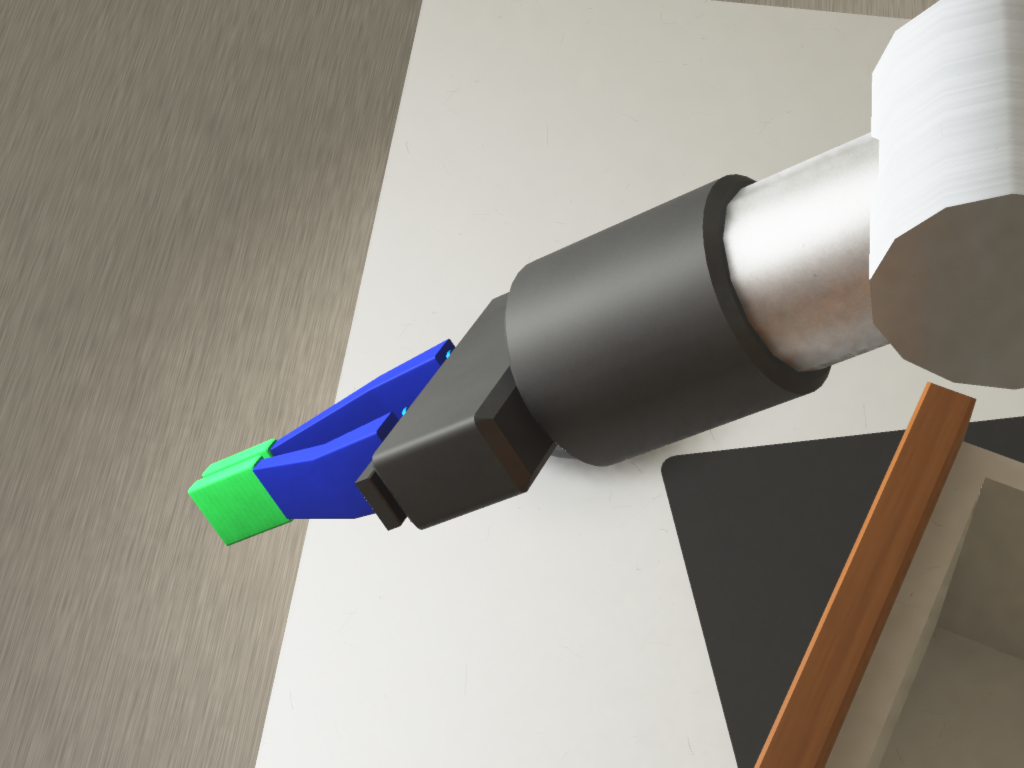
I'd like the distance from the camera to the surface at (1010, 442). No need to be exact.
Somewhere near 109 cm.
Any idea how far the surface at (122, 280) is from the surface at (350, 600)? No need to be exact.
Estimated: 127 cm.
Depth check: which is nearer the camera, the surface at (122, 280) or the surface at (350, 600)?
Looks like the surface at (350, 600).
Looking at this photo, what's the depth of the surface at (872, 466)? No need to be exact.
Around 107 cm.
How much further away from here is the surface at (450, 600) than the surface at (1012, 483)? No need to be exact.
52 cm, approximately.
